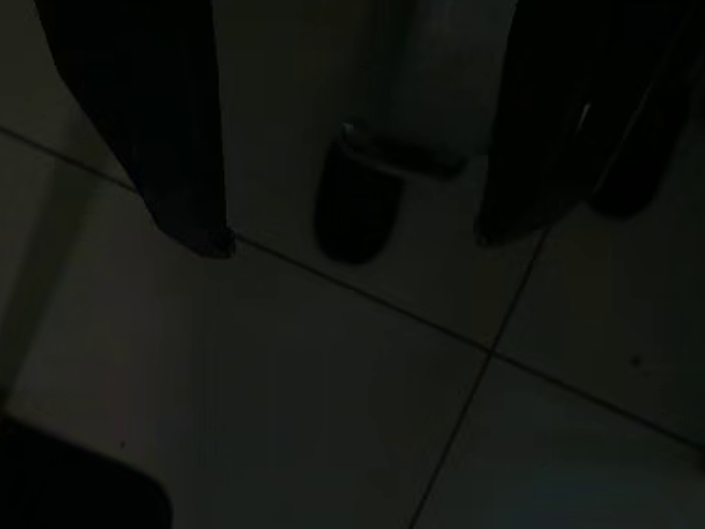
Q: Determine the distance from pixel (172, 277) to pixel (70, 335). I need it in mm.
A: 108
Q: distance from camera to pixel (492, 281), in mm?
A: 706
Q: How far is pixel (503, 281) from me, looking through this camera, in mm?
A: 708
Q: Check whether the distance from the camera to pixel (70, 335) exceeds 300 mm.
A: yes
